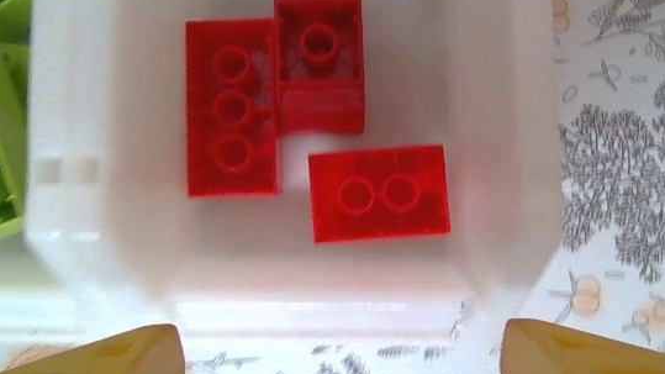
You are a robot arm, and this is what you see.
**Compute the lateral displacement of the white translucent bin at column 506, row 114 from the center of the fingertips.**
1.7 in to the right, more or less.

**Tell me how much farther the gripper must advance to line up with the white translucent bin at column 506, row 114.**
About 1.9 in.

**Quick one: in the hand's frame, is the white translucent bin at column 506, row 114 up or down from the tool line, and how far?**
Shift 1.2 in up.

